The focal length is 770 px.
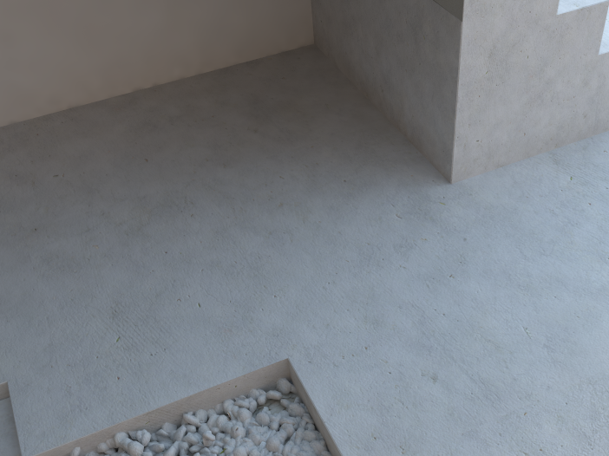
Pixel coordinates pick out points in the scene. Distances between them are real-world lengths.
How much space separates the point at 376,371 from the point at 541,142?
3.69 feet

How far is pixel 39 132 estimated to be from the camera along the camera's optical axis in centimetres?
301

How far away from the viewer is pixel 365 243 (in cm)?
238

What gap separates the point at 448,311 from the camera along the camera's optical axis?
2.14m

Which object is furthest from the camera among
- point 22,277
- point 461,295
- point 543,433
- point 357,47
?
point 357,47

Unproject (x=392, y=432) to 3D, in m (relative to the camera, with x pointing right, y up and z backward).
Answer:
(0.22, -0.50, -1.85)

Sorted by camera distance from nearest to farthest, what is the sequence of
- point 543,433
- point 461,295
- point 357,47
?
1. point 543,433
2. point 461,295
3. point 357,47

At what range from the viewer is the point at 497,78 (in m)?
2.38

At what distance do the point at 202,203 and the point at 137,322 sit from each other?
1.80 ft

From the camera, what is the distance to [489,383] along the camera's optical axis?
194cm

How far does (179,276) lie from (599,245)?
4.20 ft

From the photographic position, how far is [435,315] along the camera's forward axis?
2128 millimetres

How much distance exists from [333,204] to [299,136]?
42 centimetres

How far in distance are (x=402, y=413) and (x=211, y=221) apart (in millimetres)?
970

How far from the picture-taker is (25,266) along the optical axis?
242cm

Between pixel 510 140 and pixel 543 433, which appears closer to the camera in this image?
pixel 543 433

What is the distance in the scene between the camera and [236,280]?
2.30 metres

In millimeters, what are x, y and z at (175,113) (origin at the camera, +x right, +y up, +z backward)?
(-500, 445, -3044)

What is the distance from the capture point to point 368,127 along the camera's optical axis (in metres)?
2.87

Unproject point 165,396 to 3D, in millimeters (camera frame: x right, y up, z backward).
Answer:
(-362, -440, -1990)

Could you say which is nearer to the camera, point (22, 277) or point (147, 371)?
point (147, 371)

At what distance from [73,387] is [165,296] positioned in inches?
15.0

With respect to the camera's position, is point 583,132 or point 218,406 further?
point 583,132
